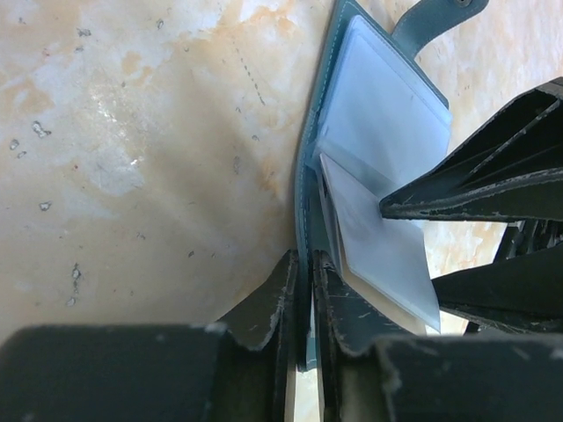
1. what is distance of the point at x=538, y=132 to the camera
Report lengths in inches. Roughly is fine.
Depth: 5in.
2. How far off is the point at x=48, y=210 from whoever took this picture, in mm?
About 100mm.
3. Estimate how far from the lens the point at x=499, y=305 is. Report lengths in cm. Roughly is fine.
Close to 16cm.
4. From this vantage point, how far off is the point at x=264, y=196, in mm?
That's 145mm.
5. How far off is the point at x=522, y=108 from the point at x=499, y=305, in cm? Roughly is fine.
approx 8cm
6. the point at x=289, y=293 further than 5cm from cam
yep
